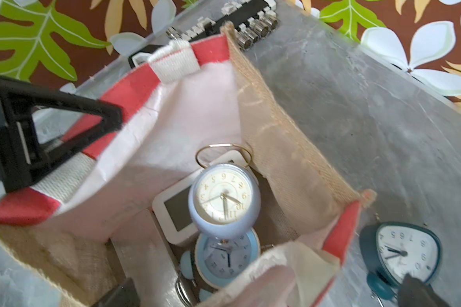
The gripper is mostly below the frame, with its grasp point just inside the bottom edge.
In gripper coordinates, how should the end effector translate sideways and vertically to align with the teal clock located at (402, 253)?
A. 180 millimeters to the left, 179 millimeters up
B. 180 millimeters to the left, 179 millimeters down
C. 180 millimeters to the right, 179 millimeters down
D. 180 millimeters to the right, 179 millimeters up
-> C
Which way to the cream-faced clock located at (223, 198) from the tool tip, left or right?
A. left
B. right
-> A
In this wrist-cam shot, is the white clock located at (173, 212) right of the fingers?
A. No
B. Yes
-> A
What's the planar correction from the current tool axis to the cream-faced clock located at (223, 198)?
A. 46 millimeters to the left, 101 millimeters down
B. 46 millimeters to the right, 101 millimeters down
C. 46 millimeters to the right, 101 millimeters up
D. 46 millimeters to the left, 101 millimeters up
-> A
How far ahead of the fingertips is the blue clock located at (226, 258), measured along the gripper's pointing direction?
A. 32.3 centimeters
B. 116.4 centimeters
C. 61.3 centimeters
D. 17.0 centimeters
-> D
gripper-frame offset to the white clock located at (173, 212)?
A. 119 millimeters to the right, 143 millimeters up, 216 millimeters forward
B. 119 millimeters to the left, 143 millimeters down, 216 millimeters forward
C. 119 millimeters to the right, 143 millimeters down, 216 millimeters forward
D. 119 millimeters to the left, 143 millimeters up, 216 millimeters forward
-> B
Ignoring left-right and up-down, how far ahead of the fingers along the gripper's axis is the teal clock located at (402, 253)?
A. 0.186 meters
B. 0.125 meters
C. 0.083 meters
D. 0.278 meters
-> A
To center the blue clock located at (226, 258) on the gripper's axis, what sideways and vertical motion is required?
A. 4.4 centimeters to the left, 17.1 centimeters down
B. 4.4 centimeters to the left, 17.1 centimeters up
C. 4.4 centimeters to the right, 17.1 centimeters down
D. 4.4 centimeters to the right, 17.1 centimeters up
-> A
